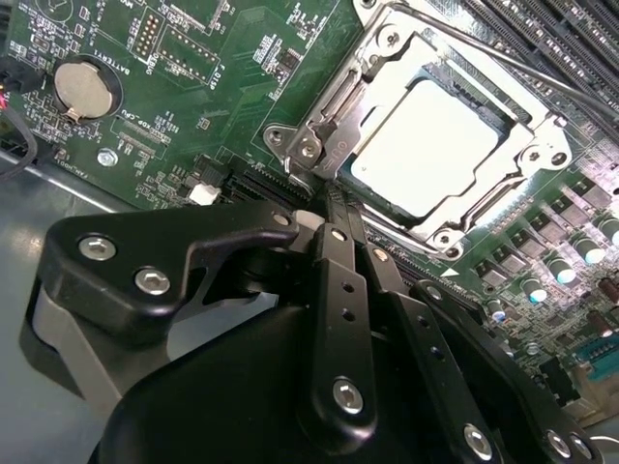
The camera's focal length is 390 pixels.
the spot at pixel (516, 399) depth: 3.3 in
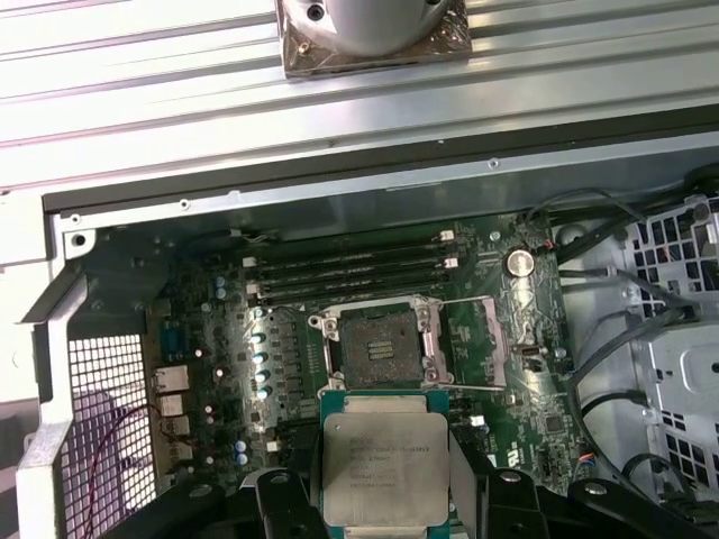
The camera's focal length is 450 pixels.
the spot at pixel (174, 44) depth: 15.1 in
